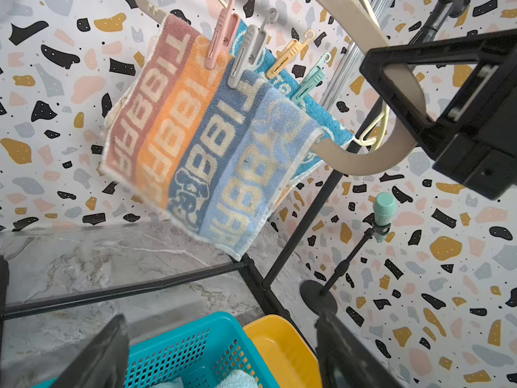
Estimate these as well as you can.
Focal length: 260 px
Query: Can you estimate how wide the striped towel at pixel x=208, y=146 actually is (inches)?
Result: About 8.3 in
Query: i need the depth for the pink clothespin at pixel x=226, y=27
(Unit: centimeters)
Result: About 26.0 cm
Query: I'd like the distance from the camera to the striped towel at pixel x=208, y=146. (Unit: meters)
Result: About 0.293 m
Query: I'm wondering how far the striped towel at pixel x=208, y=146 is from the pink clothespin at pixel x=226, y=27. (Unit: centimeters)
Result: About 11.5 cm
